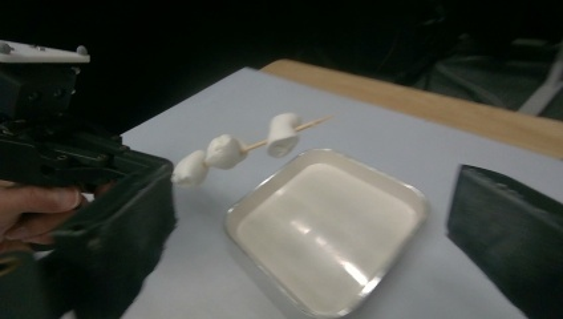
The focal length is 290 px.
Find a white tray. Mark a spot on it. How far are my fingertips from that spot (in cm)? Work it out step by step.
Where the fingertips would meet: at (303, 176), depth ≈ 11.2 cm
White tray: at (323, 225), depth ≈ 27.8 cm
Ahead = object depth − fingertip depth = 27.8 − 11.2 = 16.6 cm
Right of the fingertips ≈ 3.2 cm
Down from the fingertips ≈ 5.7 cm
Total distance = √(ahead² + right² + down²) = √(16.6² + 3.2² + 5.7²) = 17.8 cm
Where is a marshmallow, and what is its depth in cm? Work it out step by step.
Pixel: (226, 149)
Edge pixels: (223, 167), (230, 136)
Apparent span = √((230 − 223)² + (167 − 136)²) = 32 px
Real span ≈ 2.1 cm
Depth = focal length × real span ÷ apparent span = 290 × 2.1 ÷ 32 = 19.0 cm
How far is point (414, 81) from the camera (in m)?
1.637
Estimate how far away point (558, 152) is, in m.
0.300
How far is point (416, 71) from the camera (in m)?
1.613
